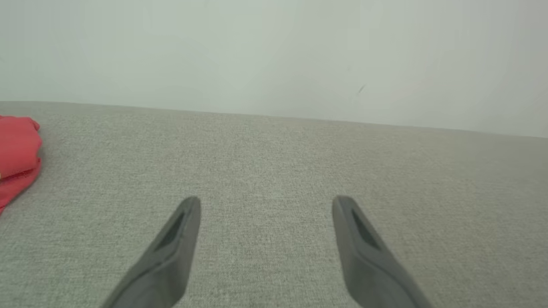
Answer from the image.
depth at the spot at column 510, row 268 (inches) = 9
d(the spot at column 235, row 214, the spot at column 94, row 283) (inches) = 4
the spot at column 235, row 214 or the spot at column 305, row 58 in front = spot at column 235, row 214
the spot at column 494, row 182 depth (inches) = 13
sensor-to-spot at column 94, row 283 distance (inches) = 6
